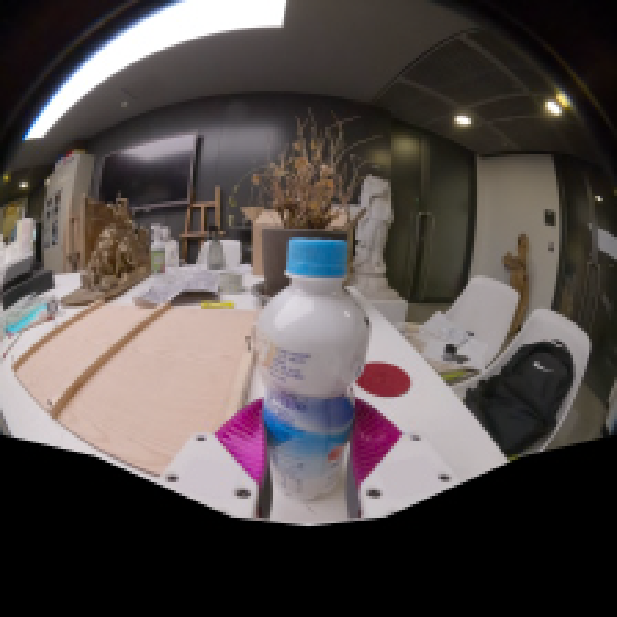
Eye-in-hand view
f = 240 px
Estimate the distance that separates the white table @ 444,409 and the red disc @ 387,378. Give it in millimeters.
106 mm
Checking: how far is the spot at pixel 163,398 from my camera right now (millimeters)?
256 mm
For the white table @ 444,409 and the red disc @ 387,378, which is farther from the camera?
the red disc
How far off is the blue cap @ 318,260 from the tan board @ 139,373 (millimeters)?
353 mm
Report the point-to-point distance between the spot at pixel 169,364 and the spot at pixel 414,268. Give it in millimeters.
3371 mm
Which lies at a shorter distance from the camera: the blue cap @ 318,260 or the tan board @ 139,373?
the blue cap
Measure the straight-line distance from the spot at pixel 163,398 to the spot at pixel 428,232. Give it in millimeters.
3529 mm
